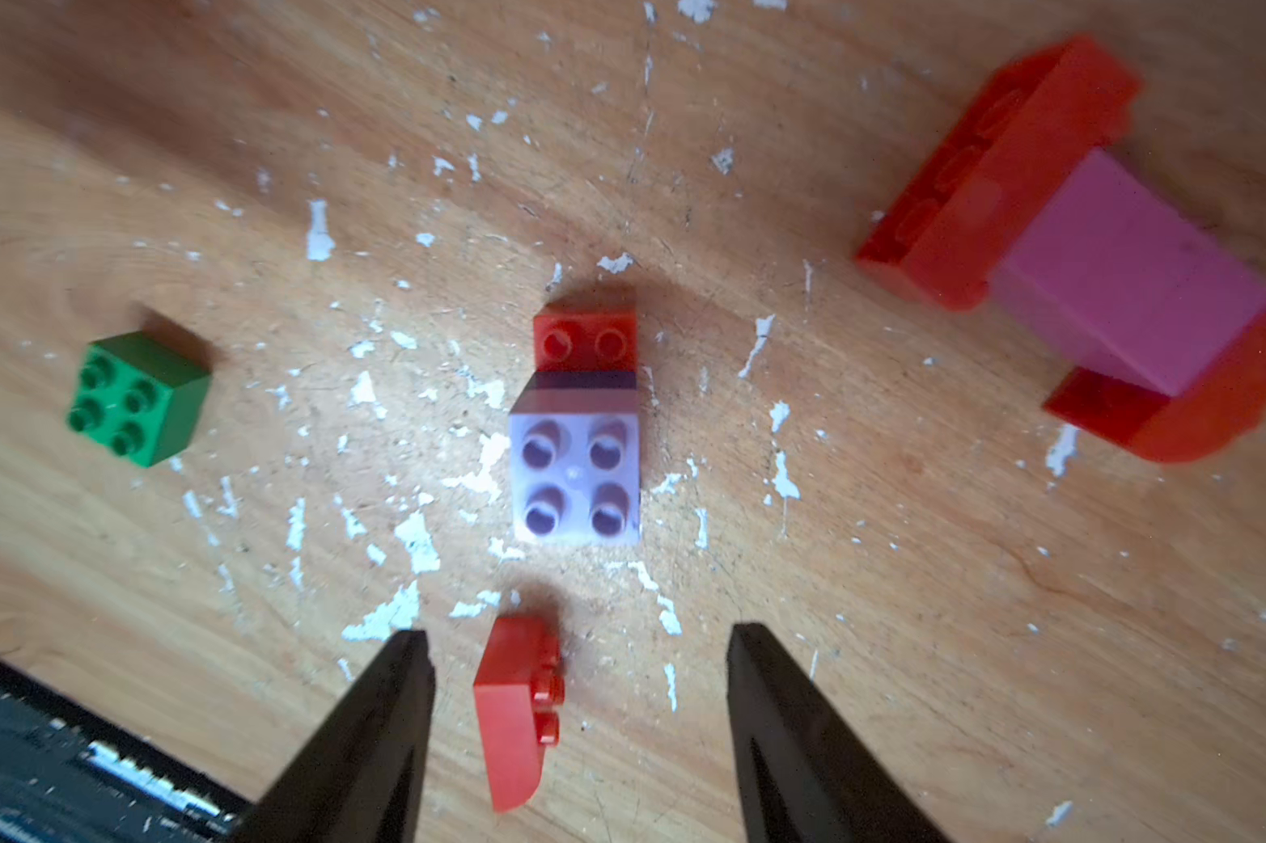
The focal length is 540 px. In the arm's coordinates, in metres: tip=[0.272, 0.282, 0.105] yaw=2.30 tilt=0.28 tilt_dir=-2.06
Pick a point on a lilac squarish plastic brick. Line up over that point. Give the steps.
Lilac squarish plastic brick: pixel (1115, 280)
Spot straight below the gripper: (598, 539)
Offset right in the image ≈ 0.128 m
Offset up in the image ≈ 0.057 m
Image right, in the arm's axes = (cos(yaw), sin(yaw)) = (cos(2.30), sin(2.30)) = (-0.666, 0.746)
Image up, in the arm's axes = (-sin(yaw), cos(yaw)) = (-0.746, -0.666)
Move = offset right × image right + offset up × image up = 0.128 × (-0.666, 0.746) + 0.057 × (-0.746, -0.666) = (-0.128, 0.058) m
Target = tip + move = (0.272, 0.282) + (-0.128, 0.058) = (0.144, 0.340) m
Distance to move = √((-0.128)² + 0.058²) = 0.141 m
Already lined up (within 0.02 m)? 0.141 ≥ 0.02, so no
